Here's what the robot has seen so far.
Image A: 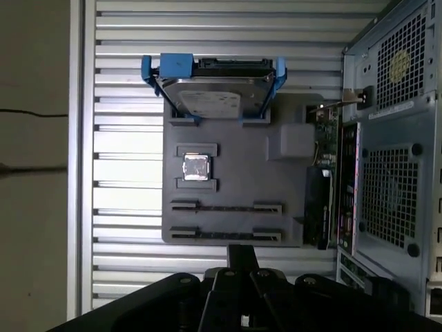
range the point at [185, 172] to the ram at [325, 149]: 174 millimetres
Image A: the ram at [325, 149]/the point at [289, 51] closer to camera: the ram at [325, 149]
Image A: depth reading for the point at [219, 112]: 326 millimetres
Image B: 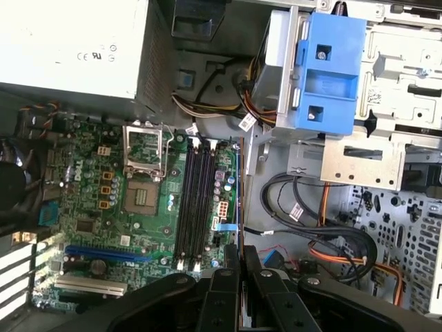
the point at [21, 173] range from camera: 262 millimetres
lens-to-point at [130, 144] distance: 343 millimetres
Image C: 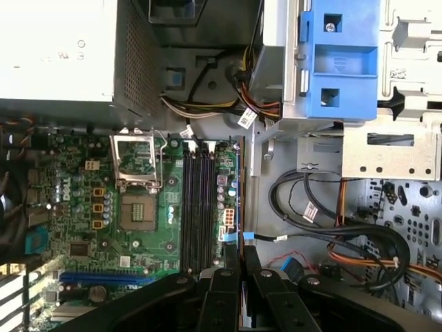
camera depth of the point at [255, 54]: 229 millimetres
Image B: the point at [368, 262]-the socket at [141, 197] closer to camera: the point at [368, 262]
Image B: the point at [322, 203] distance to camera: 300 millimetres
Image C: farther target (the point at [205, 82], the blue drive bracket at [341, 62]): the point at [205, 82]
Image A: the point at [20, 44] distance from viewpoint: 1179 millimetres
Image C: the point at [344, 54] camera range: 160 millimetres
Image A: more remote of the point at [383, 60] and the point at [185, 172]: the point at [185, 172]
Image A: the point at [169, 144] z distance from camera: 370 millimetres
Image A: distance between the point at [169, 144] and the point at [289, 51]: 207 millimetres
